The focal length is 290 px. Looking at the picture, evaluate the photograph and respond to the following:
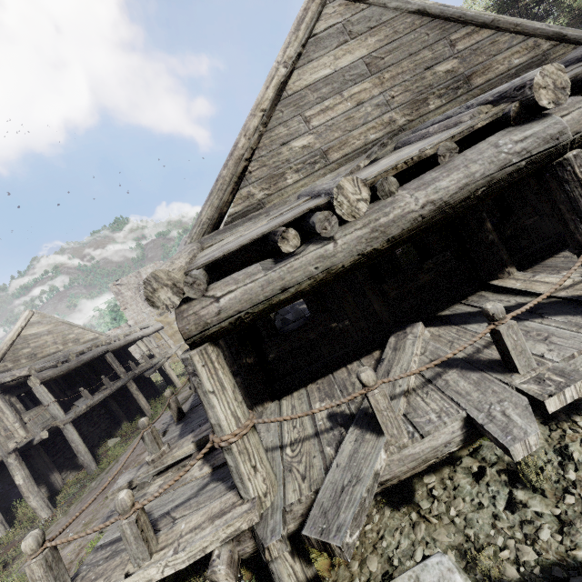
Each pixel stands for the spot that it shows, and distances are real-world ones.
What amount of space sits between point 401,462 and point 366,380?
0.86 meters

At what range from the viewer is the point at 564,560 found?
2584mm

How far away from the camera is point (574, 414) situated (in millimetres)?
3580

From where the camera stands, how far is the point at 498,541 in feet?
9.73

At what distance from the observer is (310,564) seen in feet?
10.5

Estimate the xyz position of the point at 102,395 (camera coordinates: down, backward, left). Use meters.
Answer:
(5.45, -15.23, 9.87)

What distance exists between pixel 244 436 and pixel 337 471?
3.33 feet

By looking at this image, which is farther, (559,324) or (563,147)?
(559,324)

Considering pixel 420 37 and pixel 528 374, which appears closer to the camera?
pixel 528 374

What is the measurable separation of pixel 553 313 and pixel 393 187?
2642 millimetres

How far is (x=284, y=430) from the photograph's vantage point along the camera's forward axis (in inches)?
165

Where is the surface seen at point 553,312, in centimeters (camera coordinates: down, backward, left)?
(27, -368, -332)

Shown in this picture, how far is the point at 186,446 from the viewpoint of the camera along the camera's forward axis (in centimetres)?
506

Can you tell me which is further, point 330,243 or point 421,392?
point 421,392

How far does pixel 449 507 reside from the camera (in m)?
3.56

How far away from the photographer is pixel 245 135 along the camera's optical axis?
5.26 metres

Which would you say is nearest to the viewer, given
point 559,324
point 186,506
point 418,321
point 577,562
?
point 577,562

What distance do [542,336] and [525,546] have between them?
212cm

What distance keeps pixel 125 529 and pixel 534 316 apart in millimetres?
5393

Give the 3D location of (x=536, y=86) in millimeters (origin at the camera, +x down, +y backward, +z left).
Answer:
(-2066, -2945, -2481)

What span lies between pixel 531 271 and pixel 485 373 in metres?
3.04

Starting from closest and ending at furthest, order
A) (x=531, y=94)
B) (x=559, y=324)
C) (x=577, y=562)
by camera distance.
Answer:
(x=577, y=562), (x=531, y=94), (x=559, y=324)

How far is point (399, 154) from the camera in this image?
12.7ft
